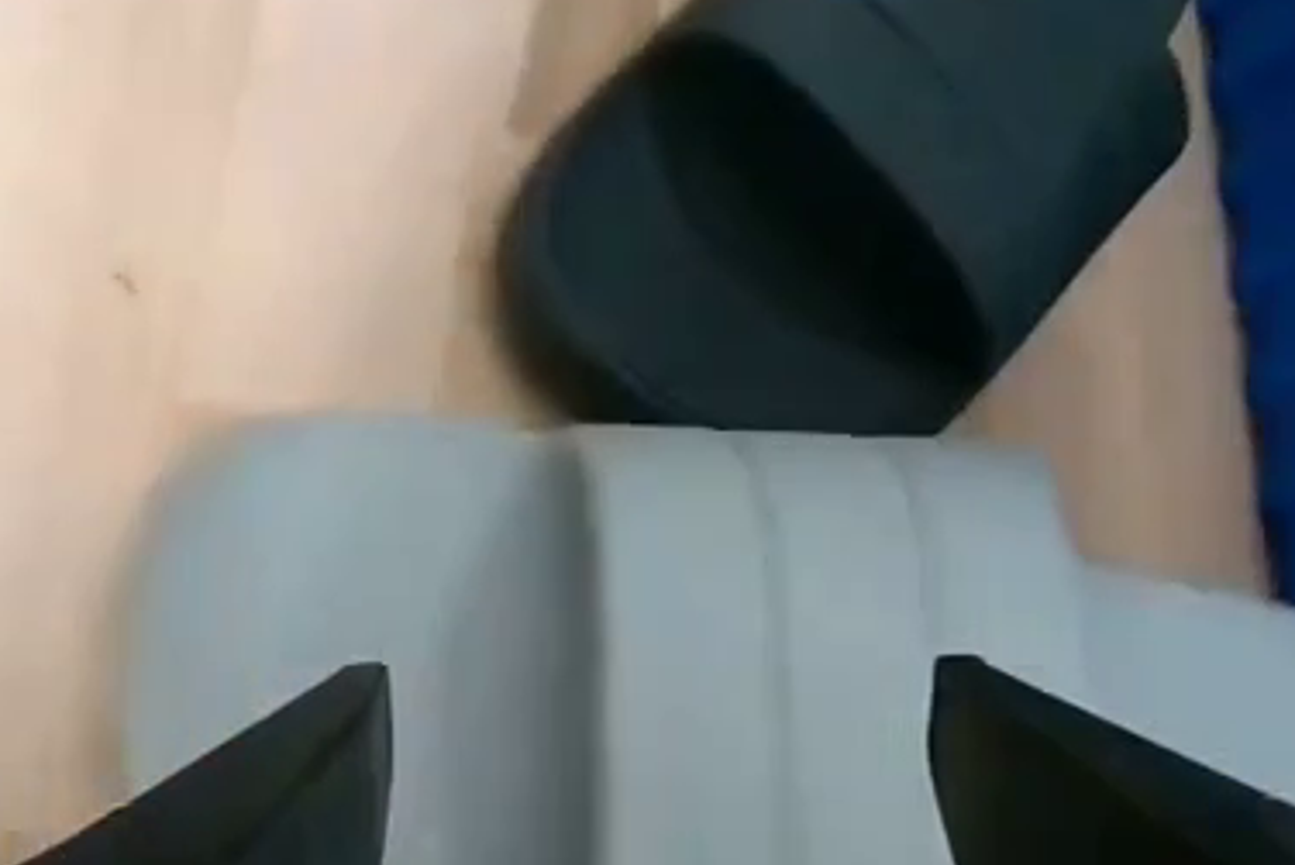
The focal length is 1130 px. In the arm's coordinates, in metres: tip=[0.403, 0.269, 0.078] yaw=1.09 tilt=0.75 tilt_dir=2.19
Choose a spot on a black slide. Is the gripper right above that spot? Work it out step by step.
Black slide: at (828, 198)
Spot straight below the gripper: (469, 762)
Gap right in the image ≈ 0.062 m
Gap up in the image ≈ 0.102 m
Image right, in the arm's axes = (cos(yaw), sin(yaw)) = (cos(1.09), sin(1.09)) = (0.462, 0.887)
Image up, in the arm's axes = (-sin(yaw), cos(yaw)) = (-0.887, 0.462)
Move = gap right × image right + gap up × image up = 0.062 × (0.462, 0.887) + 0.102 × (-0.887, 0.462) = (-0.062, 0.102) m
Target = tip + move = (0.403, 0.269) + (-0.062, 0.102) = (0.341, 0.371) m
Distance to move = √((-0.062)² + 0.102²) = 0.119 m
Lined up (within 0.02 m)? 0.119 ≥ 0.02, so no
